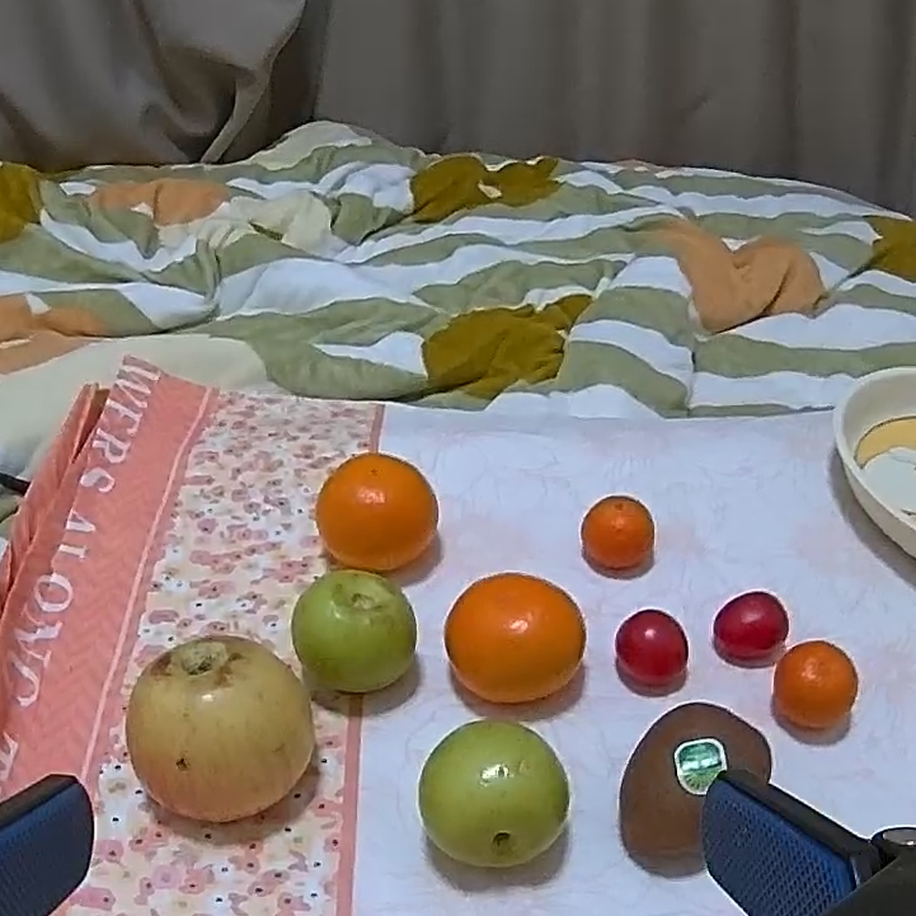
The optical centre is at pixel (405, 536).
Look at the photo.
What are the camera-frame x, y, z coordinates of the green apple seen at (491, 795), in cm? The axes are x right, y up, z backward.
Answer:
[3.2, -7.9, -32.0]
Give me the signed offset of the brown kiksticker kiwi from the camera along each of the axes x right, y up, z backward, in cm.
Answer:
[9.7, -7.7, -32.9]
